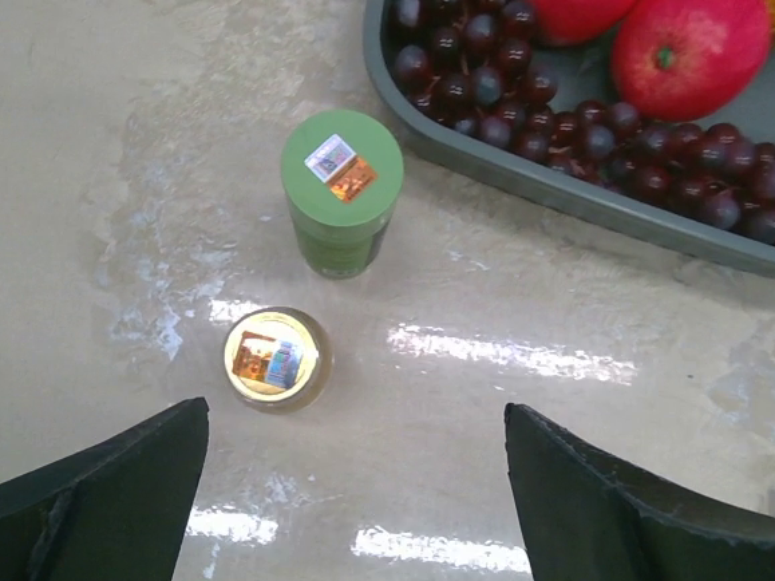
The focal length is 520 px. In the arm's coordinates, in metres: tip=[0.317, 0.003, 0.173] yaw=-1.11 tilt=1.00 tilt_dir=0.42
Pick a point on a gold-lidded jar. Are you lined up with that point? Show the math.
Gold-lidded jar: at (277, 358)
Spot straight below the gripper: (347, 408)
Offset right in the image ≈ -0.029 m
Offset up in the image ≈ 0.021 m
Image right, in the arm's axes = (cos(yaw), sin(yaw)) = (cos(-1.11), sin(-1.11)) = (0.445, -0.896)
Image up, in the arm's axes = (-sin(yaw), cos(yaw)) = (0.896, 0.445)
Move = offset right × image right + offset up × image up = -0.029 × (0.445, -0.896) + 0.021 × (0.896, 0.445) = (0.006, 0.035) m
New position = tip + move = (0.317, 0.003) + (0.006, 0.035) = (0.323, 0.038) m
Length of the move = √(0.006² + 0.035²) = 0.036 m
Lined up (within 0.02 m)? 0.036 ≥ 0.02, so no
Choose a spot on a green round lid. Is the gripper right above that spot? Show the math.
Green round lid: at (343, 163)
Spot straight below the gripper: (347, 408)
Offset right in the image ≈ -0.004 m
Offset up in the image ≈ 0.097 m
Image right, in the arm's axes = (cos(yaw), sin(yaw)) = (cos(-1.11), sin(-1.11)) = (0.445, -0.896)
Image up, in the arm's axes = (-sin(yaw), cos(yaw)) = (0.896, 0.445)
Move = offset right × image right + offset up × image up = -0.004 × (0.445, -0.896) + 0.097 × (0.896, 0.445) = (0.085, 0.047) m
New position = tip + move = (0.317, 0.003) + (0.085, 0.047) = (0.402, 0.050) m
Length of the move = √(0.085² + 0.047²) = 0.097 m
Lined up (within 0.02 m)? 0.097 ≥ 0.02, so no
